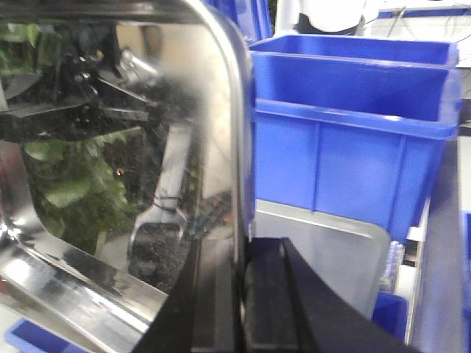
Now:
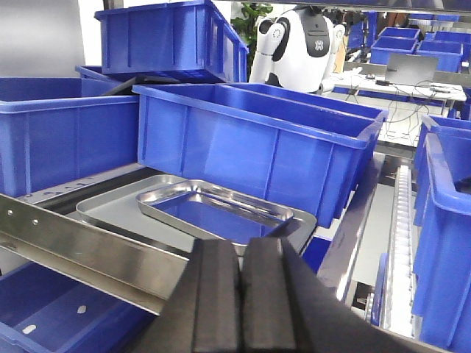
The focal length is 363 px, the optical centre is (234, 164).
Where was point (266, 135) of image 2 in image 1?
[303, 131]
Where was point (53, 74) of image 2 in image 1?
hidden
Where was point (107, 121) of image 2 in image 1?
hidden
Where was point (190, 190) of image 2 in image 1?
hidden
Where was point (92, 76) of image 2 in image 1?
hidden
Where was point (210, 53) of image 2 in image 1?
hidden
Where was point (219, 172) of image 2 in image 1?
hidden
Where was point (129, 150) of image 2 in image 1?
hidden
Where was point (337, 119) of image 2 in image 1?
[395, 73]
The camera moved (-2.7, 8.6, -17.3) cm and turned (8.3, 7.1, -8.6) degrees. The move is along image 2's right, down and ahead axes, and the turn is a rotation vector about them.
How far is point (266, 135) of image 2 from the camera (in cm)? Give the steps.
Match in image 1: (303, 131)
Lens distortion: small
With the camera's turn undone = (303, 131) rotated by (-8.3, -7.1, 8.6) degrees = (257, 191)
Parallax in y = 191 - 135 = 56 px
Pixels from centre = 191 - 164 = 27 px
Depth = (focal length · move down - pixels from centre · move ahead) / parallax = (363 · 8.6 - 27 · (-17.3)) / 56 = (3121.8 - (-467.1)) / 56 = 3588.9 / 56 = 64.1 cm
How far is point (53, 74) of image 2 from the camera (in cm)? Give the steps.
Match in image 1: hidden, so can't triangulate
Depth ≈ 126.6 cm
